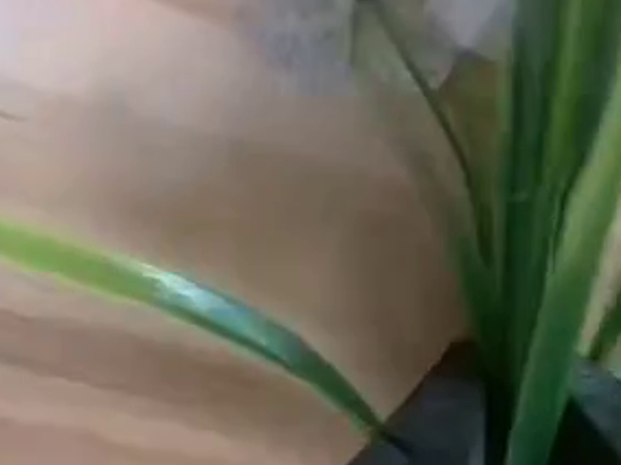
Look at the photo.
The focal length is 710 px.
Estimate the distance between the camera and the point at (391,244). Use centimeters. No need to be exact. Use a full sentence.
From where the picture was taken, the point at (391,244) is about 10 cm away.

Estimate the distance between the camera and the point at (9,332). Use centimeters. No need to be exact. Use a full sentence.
From where the picture was taken, the point at (9,332) is about 12 cm away.

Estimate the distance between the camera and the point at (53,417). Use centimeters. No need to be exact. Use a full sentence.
From where the picture was taken, the point at (53,417) is about 12 cm away.

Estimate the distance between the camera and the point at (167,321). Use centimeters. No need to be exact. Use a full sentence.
From where the picture was taken, the point at (167,321) is about 11 cm away.

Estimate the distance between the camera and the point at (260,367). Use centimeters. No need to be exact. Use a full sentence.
From where the picture was taken, the point at (260,367) is about 11 cm away.

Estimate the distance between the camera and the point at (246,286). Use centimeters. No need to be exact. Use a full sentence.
From where the picture was taken, the point at (246,286) is about 11 cm away.

